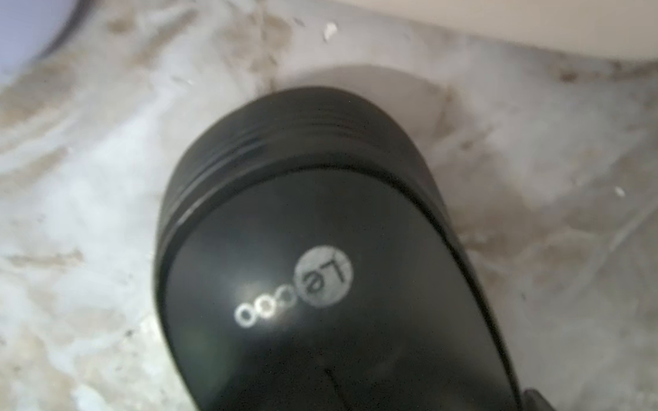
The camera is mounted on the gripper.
(1) How far from the point at (75,183) is the point at (149,139) (centimeters)? Round it.
Solution: 2 centimeters
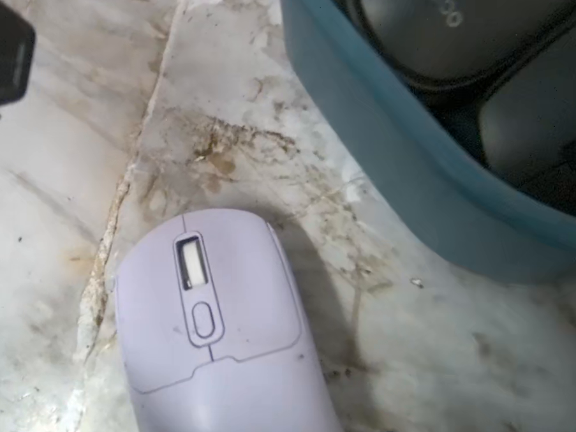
(2) How far from the point at (84,267) is the point at (573,418)?
[1] 9 centimeters [2] 17 centimeters
Solution: 2
